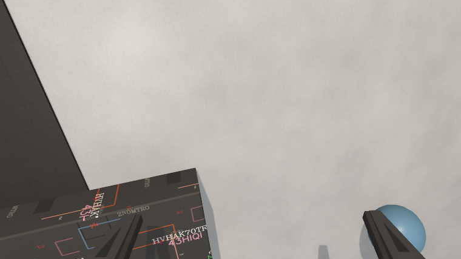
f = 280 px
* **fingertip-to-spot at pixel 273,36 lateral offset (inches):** right 0.5
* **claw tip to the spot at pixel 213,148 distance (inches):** 2.3
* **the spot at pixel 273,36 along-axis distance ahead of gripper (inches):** 2.8
